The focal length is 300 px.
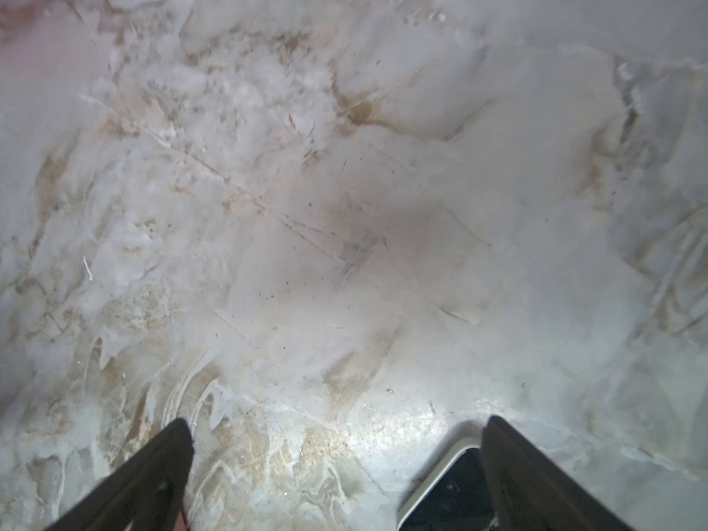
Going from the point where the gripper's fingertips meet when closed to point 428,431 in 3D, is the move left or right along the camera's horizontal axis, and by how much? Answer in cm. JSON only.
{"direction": "right", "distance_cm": 4.7}

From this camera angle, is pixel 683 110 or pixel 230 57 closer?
pixel 683 110

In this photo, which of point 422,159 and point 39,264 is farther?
point 39,264

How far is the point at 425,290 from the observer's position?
0.168m

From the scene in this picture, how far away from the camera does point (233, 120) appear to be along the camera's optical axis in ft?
0.609

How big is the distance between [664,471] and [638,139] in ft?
0.495

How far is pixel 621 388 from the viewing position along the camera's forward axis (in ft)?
0.507

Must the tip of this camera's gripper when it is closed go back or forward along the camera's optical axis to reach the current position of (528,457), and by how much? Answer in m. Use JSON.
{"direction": "back", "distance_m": 0.018}

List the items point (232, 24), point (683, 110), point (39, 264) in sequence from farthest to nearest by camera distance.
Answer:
point (39, 264) → point (232, 24) → point (683, 110)

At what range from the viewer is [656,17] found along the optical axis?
0.151m

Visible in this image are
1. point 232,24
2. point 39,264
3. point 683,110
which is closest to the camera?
point 683,110

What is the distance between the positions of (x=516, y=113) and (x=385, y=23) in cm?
8.8

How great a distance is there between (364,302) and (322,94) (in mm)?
118

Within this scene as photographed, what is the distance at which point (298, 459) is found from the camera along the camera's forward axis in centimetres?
18.1

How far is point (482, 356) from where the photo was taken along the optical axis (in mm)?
164

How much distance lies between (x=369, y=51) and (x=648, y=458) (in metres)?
0.245

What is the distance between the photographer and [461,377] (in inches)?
6.54

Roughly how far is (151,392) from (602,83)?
31.4 cm

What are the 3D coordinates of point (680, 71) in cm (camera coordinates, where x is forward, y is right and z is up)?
(15.0, 15.5, 8.7)

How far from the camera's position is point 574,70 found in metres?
0.157

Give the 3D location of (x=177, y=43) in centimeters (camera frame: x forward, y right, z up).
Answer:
(19.2, -11.9, 13.9)

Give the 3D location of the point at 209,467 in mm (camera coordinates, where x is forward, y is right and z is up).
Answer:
(190, -95, -124)

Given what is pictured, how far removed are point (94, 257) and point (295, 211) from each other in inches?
6.10

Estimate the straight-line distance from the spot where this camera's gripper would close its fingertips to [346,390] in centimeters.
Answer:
8.4

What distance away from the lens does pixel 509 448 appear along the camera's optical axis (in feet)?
0.272

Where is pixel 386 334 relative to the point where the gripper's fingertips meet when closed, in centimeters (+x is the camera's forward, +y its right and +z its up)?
(7.7, 2.4, 1.3)

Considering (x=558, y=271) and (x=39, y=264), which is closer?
(x=558, y=271)
